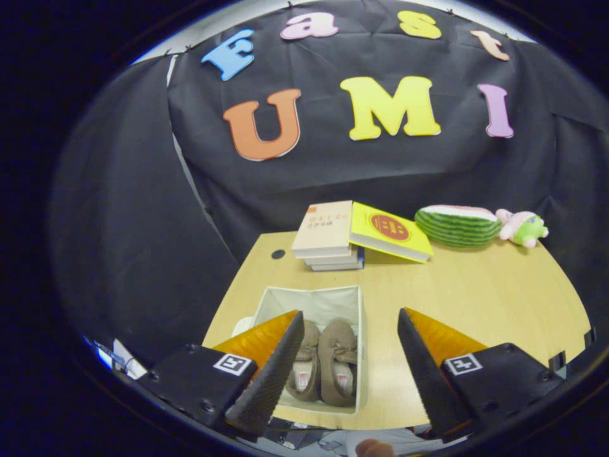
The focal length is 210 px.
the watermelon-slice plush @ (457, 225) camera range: 48.6 cm
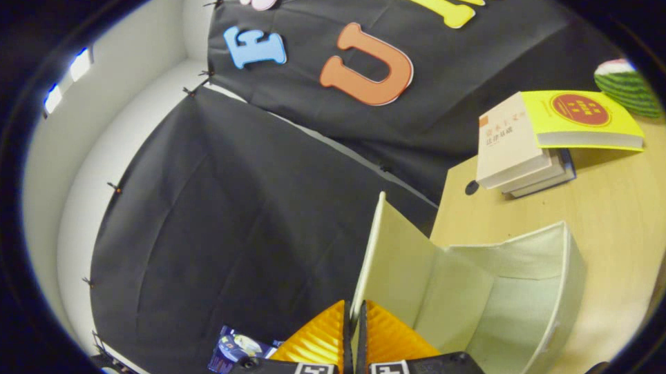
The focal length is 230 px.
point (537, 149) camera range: 27.2 cm
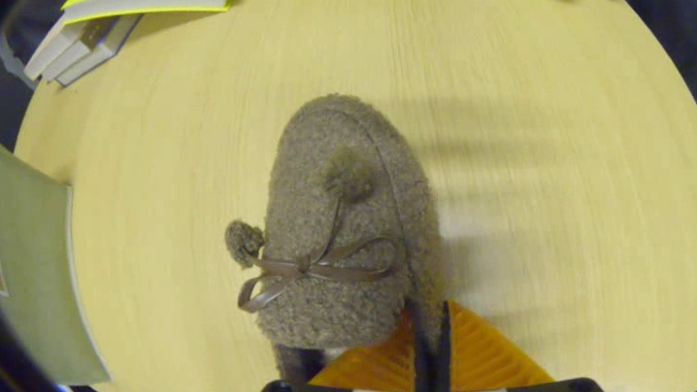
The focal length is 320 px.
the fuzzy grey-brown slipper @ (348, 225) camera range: 12.0 cm
